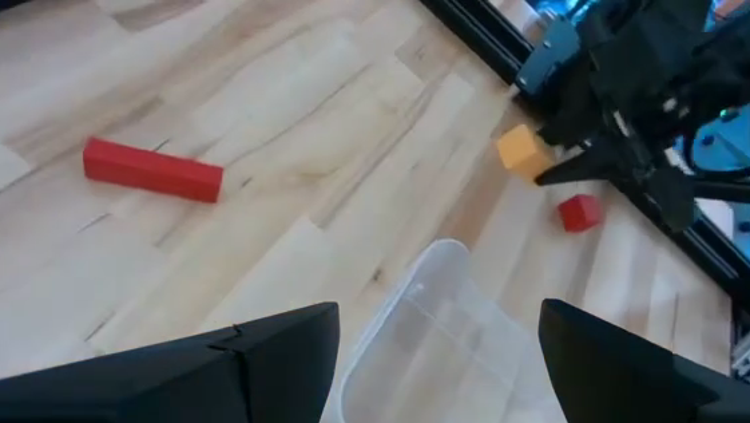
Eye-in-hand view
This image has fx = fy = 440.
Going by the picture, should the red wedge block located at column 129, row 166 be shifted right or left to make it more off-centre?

left

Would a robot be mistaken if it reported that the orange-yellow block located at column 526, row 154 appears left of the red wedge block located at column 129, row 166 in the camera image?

yes

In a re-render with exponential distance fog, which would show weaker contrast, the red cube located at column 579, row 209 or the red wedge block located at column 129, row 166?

the red cube

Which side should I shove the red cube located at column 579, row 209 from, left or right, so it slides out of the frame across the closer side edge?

left

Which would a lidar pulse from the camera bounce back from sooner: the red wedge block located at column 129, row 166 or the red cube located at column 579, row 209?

the red wedge block

